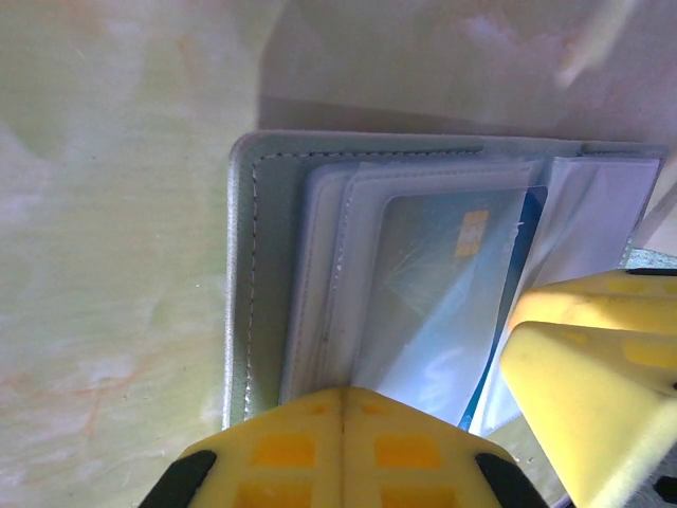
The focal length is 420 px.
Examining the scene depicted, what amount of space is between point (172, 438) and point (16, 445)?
0.025 metres

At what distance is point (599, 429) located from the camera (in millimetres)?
81

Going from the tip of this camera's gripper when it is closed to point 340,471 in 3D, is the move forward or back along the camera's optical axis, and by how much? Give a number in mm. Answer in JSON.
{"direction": "back", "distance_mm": 36}

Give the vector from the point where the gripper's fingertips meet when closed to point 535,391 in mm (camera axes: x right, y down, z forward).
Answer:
(45, 3, 2)

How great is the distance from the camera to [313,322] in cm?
8.0

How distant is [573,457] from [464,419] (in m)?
0.048

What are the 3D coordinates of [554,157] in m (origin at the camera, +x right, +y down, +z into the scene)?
(0.058, -0.026, 0.110)

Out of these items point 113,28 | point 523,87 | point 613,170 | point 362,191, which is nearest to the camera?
point 113,28

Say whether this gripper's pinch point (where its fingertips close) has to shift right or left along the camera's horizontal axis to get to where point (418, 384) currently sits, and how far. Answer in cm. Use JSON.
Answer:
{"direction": "right", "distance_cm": 2.0}

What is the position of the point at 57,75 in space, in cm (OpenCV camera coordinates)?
(-3.5, -2.2, 5.1)

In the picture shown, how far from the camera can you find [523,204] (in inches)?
4.17

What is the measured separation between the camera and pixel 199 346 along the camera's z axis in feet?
0.254

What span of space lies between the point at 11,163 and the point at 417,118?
6.8 cm

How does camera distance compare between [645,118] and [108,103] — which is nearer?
[108,103]

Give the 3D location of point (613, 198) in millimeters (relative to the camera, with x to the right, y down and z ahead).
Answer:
(91, -18, 137)

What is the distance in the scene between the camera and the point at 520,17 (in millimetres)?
90

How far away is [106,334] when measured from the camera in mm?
67

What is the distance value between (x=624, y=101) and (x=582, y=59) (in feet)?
0.105

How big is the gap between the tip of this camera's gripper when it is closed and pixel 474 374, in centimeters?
5.0

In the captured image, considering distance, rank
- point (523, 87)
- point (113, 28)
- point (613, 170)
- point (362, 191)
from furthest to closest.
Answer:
point (613, 170) > point (523, 87) > point (362, 191) > point (113, 28)

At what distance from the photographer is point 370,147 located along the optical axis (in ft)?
0.256

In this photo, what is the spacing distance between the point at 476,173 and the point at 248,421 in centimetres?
6.8

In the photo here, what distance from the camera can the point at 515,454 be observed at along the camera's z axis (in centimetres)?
19.9

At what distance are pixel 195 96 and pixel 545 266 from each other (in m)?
0.110

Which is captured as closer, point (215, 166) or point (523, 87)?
point (215, 166)

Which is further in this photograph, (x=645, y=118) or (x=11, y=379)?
(x=645, y=118)

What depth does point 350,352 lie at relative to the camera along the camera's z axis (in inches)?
3.47
